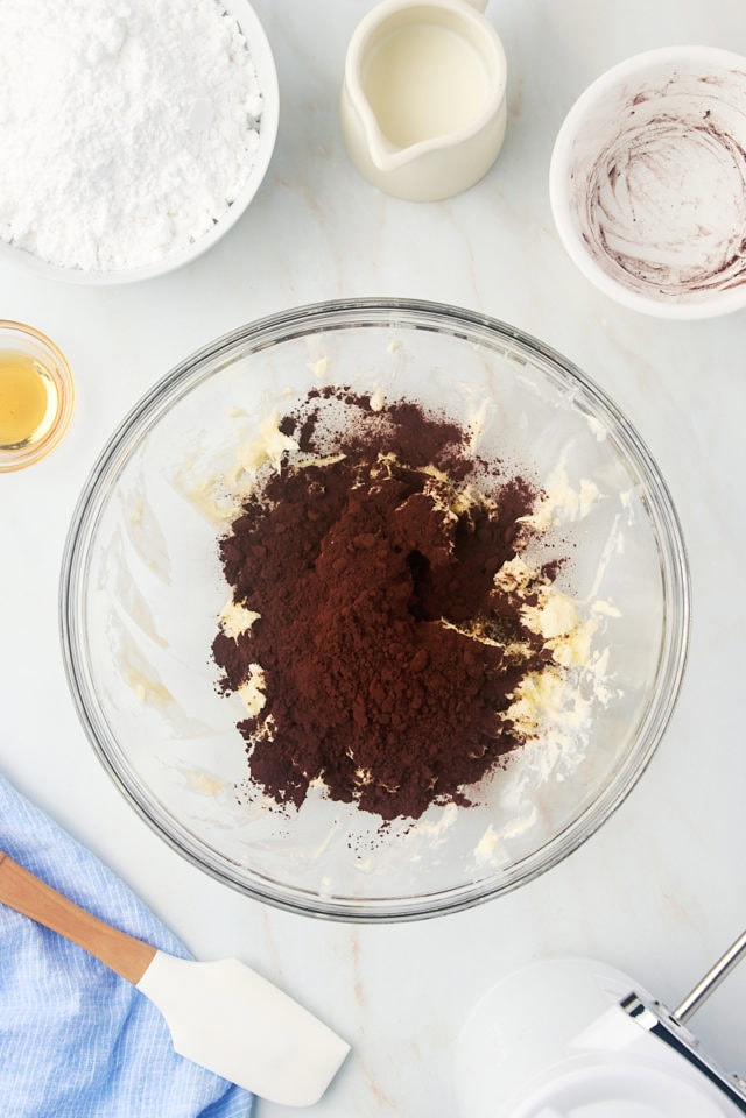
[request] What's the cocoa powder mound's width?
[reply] approx. 0.114 meters
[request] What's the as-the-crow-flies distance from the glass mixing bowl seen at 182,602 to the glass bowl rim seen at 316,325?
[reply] approx. 0.126 meters
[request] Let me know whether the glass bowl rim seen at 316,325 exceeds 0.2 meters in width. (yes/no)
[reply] yes
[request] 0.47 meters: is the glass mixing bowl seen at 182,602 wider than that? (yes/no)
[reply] no
